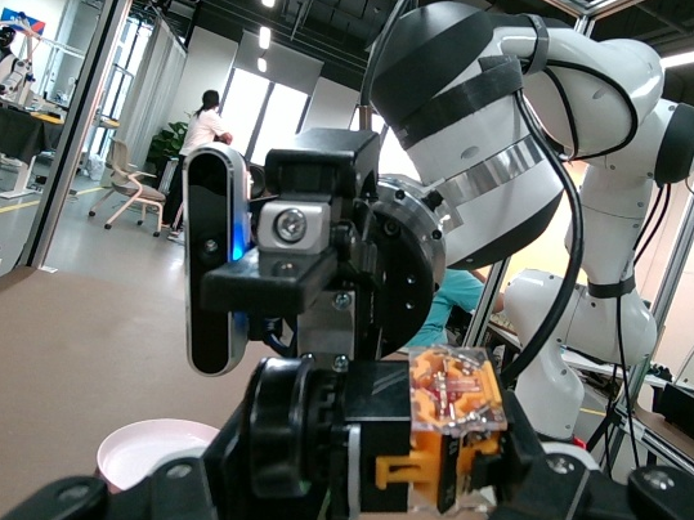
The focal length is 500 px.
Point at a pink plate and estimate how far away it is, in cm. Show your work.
Location: (142, 445)
Opposite edges: (98, 470), (199, 423)
Size in pixels = sqrt((199 - 98)^2 + (470 - 423)^2) = 111 px
True size: about 15.4 cm
Distance from the camera = focal length * true size / size in pixels = 500 * 15.4 / 111 = 69.4 cm
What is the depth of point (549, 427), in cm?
80.9
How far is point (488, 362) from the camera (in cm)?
14.2
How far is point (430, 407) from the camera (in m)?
0.124
